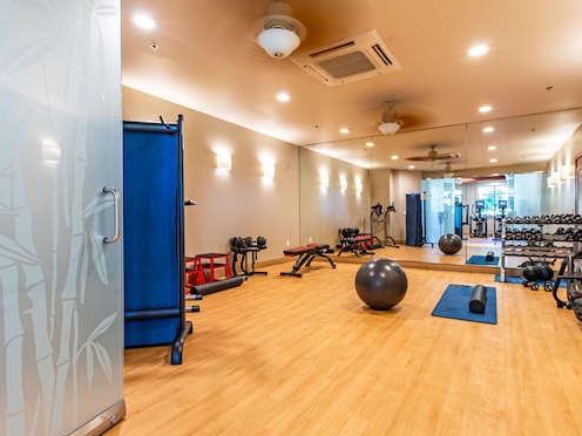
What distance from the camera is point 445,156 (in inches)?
313

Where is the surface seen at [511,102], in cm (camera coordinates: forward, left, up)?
(526, -353, 185)

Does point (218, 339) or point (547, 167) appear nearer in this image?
point (218, 339)

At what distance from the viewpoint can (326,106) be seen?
18.0 feet

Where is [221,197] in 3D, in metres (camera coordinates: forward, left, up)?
(6.26, 1.29, 0.38)

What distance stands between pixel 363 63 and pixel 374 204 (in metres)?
5.61

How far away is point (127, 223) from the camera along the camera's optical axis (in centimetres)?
288

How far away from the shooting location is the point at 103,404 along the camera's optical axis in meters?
1.79

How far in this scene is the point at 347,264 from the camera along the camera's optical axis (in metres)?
7.82

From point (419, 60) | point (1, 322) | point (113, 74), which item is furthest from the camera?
point (419, 60)

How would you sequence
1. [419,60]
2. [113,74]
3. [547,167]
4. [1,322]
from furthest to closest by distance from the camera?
[547,167] → [419,60] → [113,74] → [1,322]

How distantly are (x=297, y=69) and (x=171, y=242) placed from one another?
2575mm

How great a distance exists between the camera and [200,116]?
589cm

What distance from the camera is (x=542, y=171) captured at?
286 inches

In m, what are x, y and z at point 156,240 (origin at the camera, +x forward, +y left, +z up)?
(2.92, 1.16, -0.20)

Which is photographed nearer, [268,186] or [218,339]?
[218,339]

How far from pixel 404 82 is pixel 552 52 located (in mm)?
1613

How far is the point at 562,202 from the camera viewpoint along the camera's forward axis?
6.51 metres

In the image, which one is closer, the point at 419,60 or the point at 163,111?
the point at 419,60

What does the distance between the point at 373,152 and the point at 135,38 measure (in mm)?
6223

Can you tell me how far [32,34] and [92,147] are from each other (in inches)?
19.9

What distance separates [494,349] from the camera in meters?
2.75

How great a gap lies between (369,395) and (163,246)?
6.58ft
